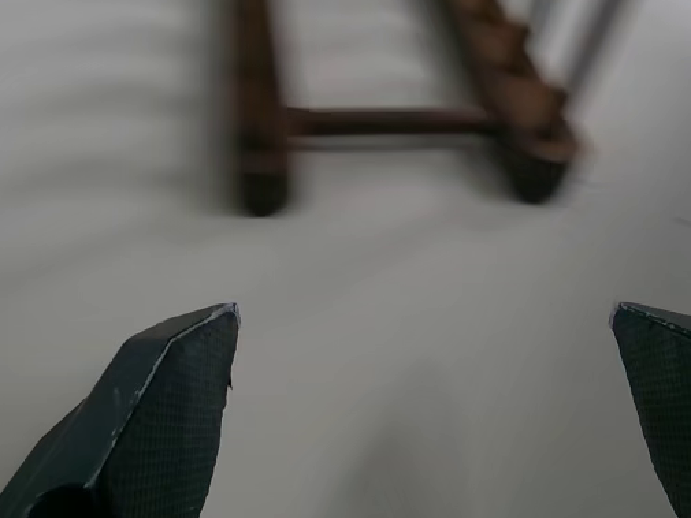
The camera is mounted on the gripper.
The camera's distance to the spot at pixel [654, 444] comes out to 85 mm.
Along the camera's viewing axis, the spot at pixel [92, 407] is 65 mm out.
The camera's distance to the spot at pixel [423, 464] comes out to 127 mm.
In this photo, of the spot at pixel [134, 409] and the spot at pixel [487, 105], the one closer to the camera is the spot at pixel [134, 409].
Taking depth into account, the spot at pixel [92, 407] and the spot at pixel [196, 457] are 21 mm apart.
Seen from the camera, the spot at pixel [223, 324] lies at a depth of 96 mm.
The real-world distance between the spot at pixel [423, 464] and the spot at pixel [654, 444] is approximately 56 mm.
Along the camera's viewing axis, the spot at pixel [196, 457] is 80 mm out.
